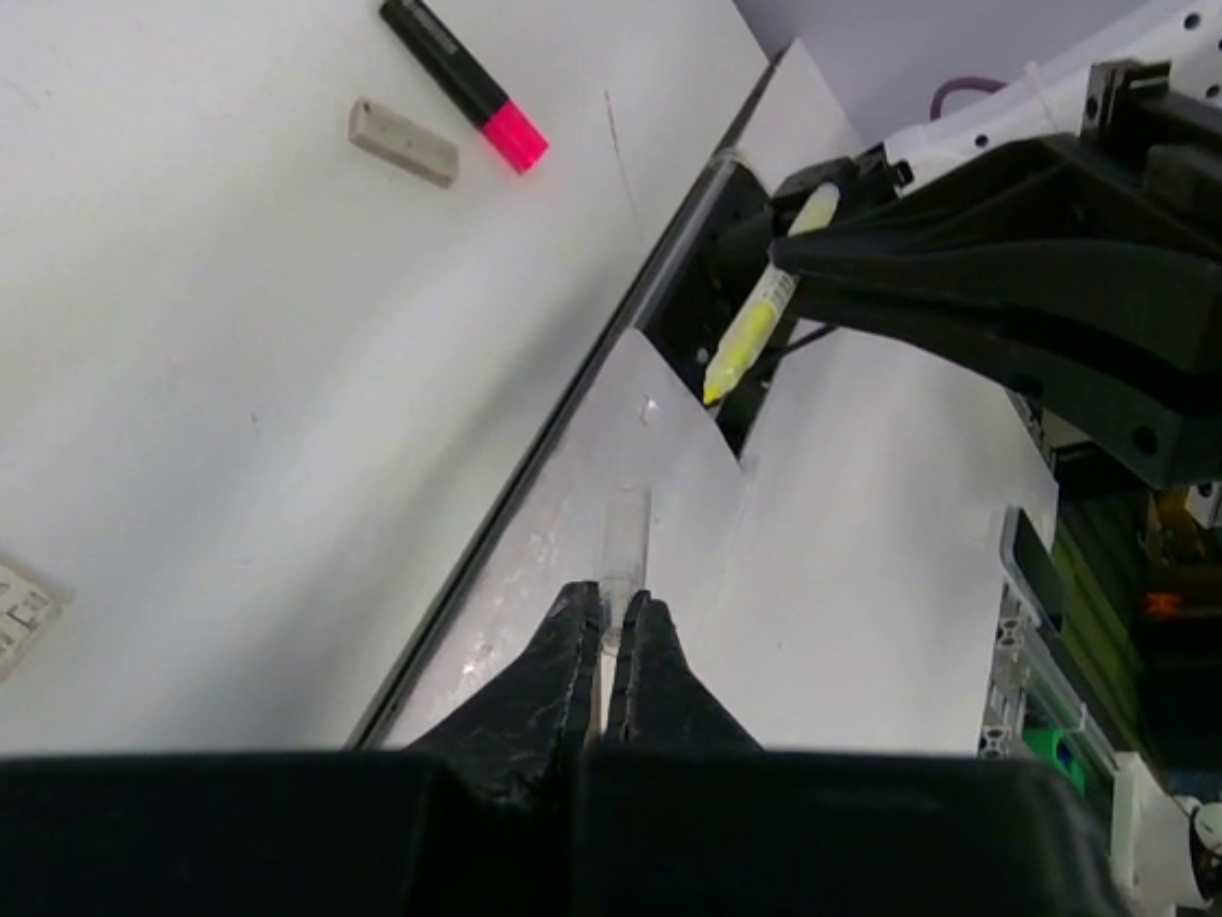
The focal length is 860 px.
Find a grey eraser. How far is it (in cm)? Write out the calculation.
Location: (377, 131)
Endpoints: (350, 116), (456, 169)
Size in pixels = √((456 − 350)² + (169 − 116)²) = 119 px
True size ≈ 5.5 cm
Distance = focal length × true size ÷ size in pixels = 860 × 5.5 ÷ 119 = 39.7 cm
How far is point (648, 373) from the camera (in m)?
0.516
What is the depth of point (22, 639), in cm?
26.7
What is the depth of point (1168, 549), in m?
4.354
